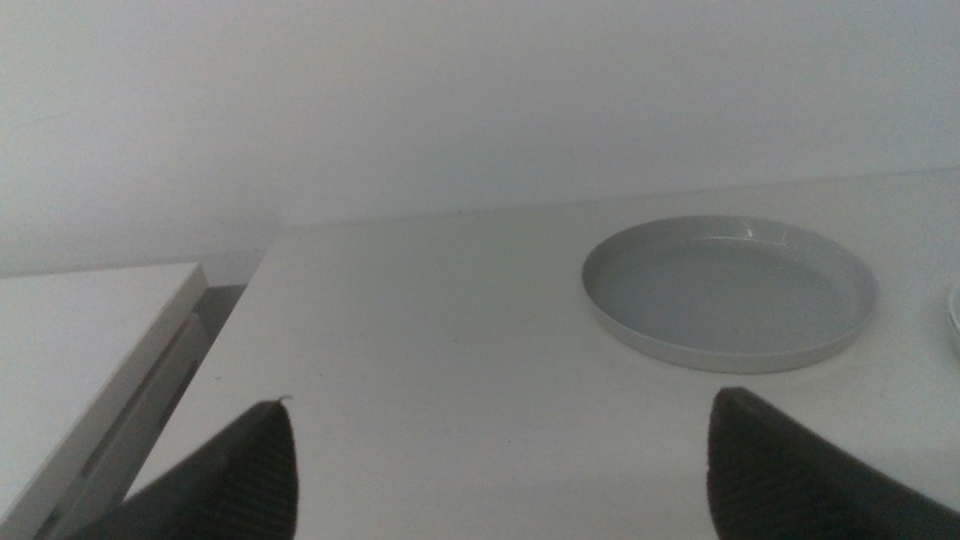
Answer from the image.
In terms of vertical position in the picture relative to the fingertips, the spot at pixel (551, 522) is further down.
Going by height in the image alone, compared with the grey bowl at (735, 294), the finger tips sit lower.
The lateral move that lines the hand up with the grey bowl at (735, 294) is 17.8 cm right.
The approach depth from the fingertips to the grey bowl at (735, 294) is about 34.4 cm.
